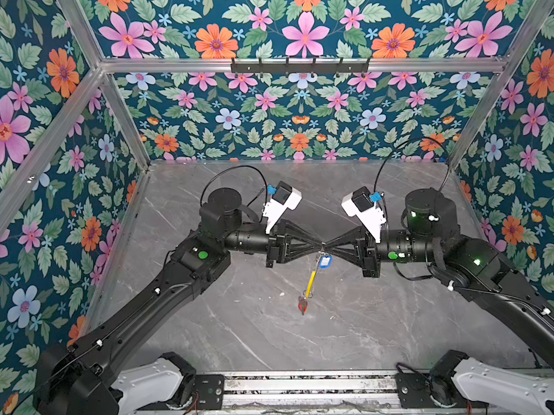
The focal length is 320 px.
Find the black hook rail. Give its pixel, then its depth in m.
(340, 67), 0.933 m
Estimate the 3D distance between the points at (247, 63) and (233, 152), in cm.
37.7
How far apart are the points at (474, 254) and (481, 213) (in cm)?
74.8
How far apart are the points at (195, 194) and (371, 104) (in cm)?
68.2
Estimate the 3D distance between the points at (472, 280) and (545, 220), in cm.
57.2
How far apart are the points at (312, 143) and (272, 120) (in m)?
0.180
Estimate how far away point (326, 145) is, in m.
1.215
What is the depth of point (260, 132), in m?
1.170
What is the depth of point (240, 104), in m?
1.079
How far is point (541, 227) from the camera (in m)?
0.863
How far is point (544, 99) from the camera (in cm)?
84.3
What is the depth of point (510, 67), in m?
0.943
